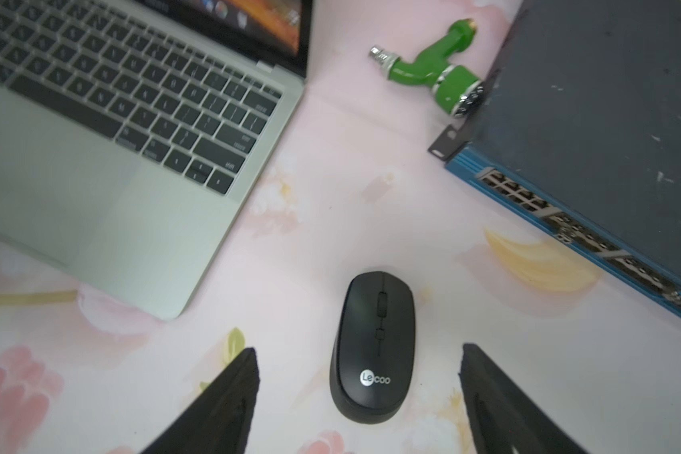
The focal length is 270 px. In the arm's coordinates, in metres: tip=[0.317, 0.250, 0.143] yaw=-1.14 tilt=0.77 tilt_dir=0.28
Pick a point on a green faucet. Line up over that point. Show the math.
Green faucet: pixel (434, 69)
Going straight down, the gripper lands at: (337, 327)
Error right in the image ≈ 0.085 m
Error up in the image ≈ 0.213 m
Image right, in the arm's axes = (cos(yaw), sin(yaw)) = (cos(-1.14), sin(-1.14)) = (0.418, -0.909)
Image up, in the arm's axes = (-sin(yaw), cos(yaw)) = (0.909, 0.418)
Move = error right × image right + error up × image up = 0.085 × (0.418, -0.909) + 0.213 × (0.909, 0.418) = (0.229, 0.012) m
Goal = tip + move = (0.317, 0.250) + (0.229, 0.012) = (0.546, 0.262) m
Distance to move = √(0.229² + 0.012²) = 0.229 m
Lined up to begin with (within 0.02 m)? 0.229 ≥ 0.02, so no
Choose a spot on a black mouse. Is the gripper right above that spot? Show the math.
Black mouse: pixel (372, 348)
Going straight down, the gripper lands at: (337, 327)
Error right in the image ≈ 0.025 m
Error up in the image ≈ -0.014 m
Image right, in the arm's axes = (cos(yaw), sin(yaw)) = (cos(-1.14), sin(-1.14)) = (0.418, -0.909)
Image up, in the arm's axes = (-sin(yaw), cos(yaw)) = (0.909, 0.418)
Move = error right × image right + error up × image up = 0.025 × (0.418, -0.909) + (-0.014) × (0.909, 0.418) = (-0.002, -0.029) m
Goal = tip + move = (0.317, 0.250) + (-0.002, -0.029) = (0.315, 0.221) m
Distance to move = √((-0.002)² + (-0.029)²) = 0.029 m
Lined up (within 0.02 m)? 0.029 ≥ 0.02, so no
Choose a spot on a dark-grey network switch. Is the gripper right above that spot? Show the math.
Dark-grey network switch: pixel (621, 119)
Going straight down, the gripper lands at: (337, 327)
Error right in the image ≈ 0.260 m
Error up in the image ≈ 0.171 m
Image right, in the arm's axes = (cos(yaw), sin(yaw)) = (cos(-1.14), sin(-1.14)) = (0.418, -0.909)
Image up, in the arm's axes = (-sin(yaw), cos(yaw)) = (0.909, 0.418)
Move = error right × image right + error up × image up = 0.260 × (0.418, -0.909) + 0.171 × (0.909, 0.418) = (0.264, -0.165) m
Goal = tip + move = (0.317, 0.250) + (0.264, -0.165) = (0.581, 0.085) m
Distance to move = √(0.264² + (-0.165)²) = 0.311 m
Lined up (within 0.02 m)? 0.311 ≥ 0.02, so no
